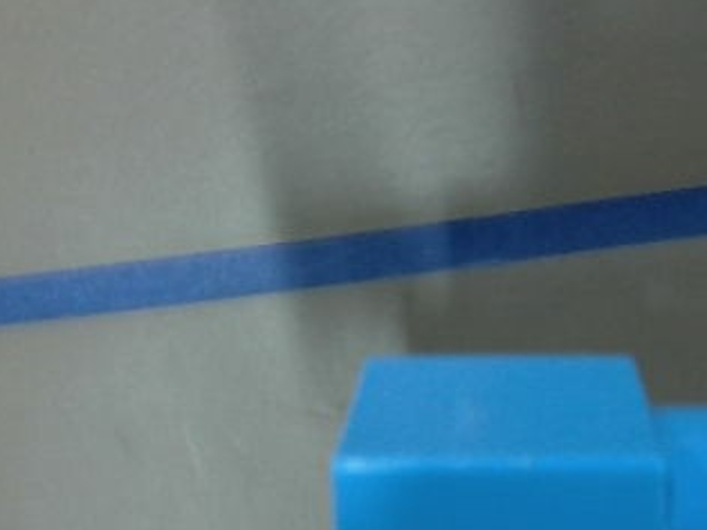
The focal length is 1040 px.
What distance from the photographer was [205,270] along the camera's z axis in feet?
0.71

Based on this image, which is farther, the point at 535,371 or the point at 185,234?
the point at 185,234

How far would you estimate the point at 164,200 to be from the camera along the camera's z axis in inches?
8.50

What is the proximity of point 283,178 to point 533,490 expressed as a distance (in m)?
0.10

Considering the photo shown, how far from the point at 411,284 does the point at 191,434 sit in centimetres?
5.8

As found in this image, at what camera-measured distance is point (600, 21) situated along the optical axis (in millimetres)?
192

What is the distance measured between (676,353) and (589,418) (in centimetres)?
8.0

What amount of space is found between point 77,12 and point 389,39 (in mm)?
61

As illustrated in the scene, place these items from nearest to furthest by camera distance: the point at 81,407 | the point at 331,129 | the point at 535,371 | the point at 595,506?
the point at 595,506 < the point at 535,371 < the point at 331,129 < the point at 81,407

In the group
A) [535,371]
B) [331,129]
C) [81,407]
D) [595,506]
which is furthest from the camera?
[81,407]

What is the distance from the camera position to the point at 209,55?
207 millimetres

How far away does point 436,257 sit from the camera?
20.9 centimetres

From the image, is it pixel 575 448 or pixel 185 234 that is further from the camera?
pixel 185 234

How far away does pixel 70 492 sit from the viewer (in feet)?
0.77

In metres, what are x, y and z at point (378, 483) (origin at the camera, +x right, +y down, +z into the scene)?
(0.003, 0.026, 0.127)

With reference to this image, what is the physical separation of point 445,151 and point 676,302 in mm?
55

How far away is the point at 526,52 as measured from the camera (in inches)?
7.73

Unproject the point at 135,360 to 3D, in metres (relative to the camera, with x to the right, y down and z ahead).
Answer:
(-0.045, 0.020, 0.225)

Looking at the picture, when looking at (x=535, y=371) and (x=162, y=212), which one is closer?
(x=535, y=371)

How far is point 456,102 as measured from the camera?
0.20 metres

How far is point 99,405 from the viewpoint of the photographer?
229 millimetres

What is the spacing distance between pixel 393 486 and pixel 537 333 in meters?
0.09

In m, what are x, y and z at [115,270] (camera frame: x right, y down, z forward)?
(-0.048, 0.001, 0.221)
